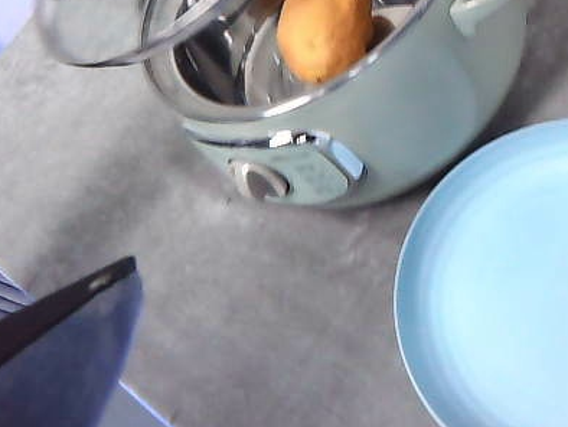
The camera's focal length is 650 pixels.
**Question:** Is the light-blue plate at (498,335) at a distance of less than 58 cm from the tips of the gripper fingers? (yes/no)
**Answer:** Yes

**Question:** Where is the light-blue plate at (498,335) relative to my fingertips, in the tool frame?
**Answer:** 7.4 cm to the right, 16.2 cm down, 19.4 cm forward

